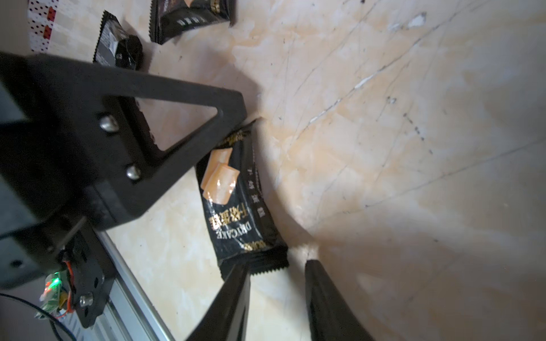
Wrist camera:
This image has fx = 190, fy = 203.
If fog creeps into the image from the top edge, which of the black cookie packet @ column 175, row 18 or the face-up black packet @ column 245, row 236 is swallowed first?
the black cookie packet
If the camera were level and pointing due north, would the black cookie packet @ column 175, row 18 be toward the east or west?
west
